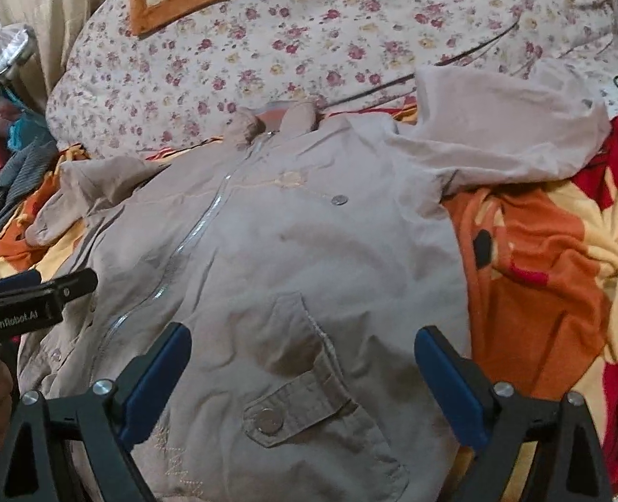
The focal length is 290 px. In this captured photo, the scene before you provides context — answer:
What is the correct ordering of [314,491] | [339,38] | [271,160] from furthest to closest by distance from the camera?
1. [339,38]
2. [271,160]
3. [314,491]

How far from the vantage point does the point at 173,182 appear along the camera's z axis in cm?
39.3

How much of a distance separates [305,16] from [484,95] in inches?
14.62

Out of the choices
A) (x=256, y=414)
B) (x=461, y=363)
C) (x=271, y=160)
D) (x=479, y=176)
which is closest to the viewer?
(x=461, y=363)

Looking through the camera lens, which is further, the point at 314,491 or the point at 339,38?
the point at 339,38

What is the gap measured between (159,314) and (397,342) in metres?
0.169

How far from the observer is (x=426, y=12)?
334mm

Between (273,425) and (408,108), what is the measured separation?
404mm

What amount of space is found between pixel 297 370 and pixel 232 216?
17.2cm

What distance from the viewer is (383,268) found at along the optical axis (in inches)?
7.42

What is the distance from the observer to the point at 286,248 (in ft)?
0.746

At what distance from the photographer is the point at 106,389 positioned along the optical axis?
2.43 inches

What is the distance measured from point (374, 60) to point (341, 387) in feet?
1.478

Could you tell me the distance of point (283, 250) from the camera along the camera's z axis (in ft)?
0.741

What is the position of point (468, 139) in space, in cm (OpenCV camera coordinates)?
(14.6, -10.0, 22.3)

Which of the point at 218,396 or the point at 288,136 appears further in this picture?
the point at 288,136

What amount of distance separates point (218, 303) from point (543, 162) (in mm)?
292

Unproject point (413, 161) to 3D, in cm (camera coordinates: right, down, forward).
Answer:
(9.0, -7.5, 22.8)

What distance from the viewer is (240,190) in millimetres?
314

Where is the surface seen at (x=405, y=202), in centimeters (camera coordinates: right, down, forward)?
(7.3, -3.7, 21.0)

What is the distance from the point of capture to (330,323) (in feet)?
0.559

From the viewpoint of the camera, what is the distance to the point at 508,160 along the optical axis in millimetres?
186

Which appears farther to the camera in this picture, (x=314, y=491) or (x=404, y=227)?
(x=404, y=227)
